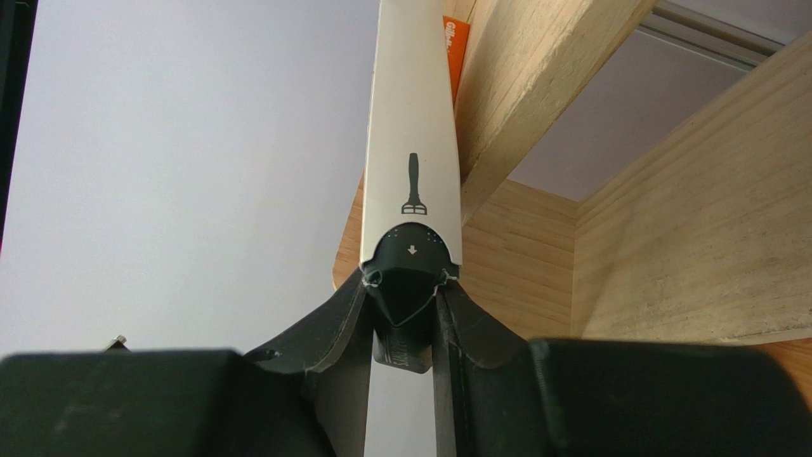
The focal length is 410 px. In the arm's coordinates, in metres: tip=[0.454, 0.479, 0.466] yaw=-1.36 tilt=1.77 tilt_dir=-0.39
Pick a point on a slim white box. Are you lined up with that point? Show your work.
Slim white box: at (411, 124)
Where the gripper would land if lowered vertically: right of the picture
Gap right in the picture ≈ 0.051 m, ignoring height (the point only appears left of the landing spot because of the viewpoint)
Gap up in the picture ≈ 0.012 m
Picture right, in the arm's axes = (cos(yaw), sin(yaw)) = (cos(-1.36), sin(-1.36)) = (0.209, -0.978)
Picture up, in the arm's axes = (-sin(yaw), cos(yaw)) = (0.978, 0.209)
Move = gap right × picture right + gap up × picture up = 0.051 × (0.209, -0.978) + 0.012 × (0.978, 0.209) = (0.022, -0.047) m
New position = tip + move = (0.454, 0.479) + (0.022, -0.047) = (0.476, 0.432) m
Distance to move = √(0.022² + (-0.047)²) = 0.052 m
Lined up (within 0.02 m)? 0.052 ≥ 0.02, so no
